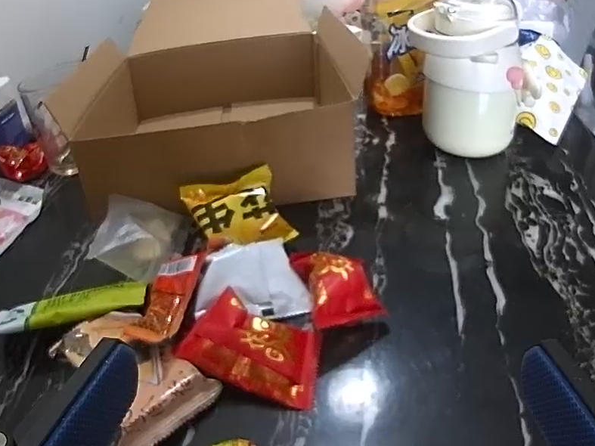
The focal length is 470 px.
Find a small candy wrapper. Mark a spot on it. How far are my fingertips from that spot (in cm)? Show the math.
Where the fingertips would meet: at (333, 334), depth ~ 12.9 cm
Small candy wrapper: at (341, 292), depth ~ 26.9 cm
Ahead = object depth - fingertip depth = 26.9 - 12.9 = 14.0 cm
Right of the fingertips ~ 0.6 cm
Down from the fingertips ~ 1.4 cm
Distance = sqrt(ahead**2 + right**2 + down**2) = sqrt(14.0**2 + 0.6**2 + 1.4**2) = 14.1 cm
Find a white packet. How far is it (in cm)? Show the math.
Pixel: (257, 271)
Opposite edges: (201, 278), (299, 278)
Apparent span = 299 - 201 = 98 px
Physical span ~ 6.3 cm
Distance = focal length * physical span / apparent span = 470 * 6.3 / 98 = 30.2 cm
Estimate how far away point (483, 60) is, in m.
0.374
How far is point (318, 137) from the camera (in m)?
0.361
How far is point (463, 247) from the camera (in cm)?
34.2
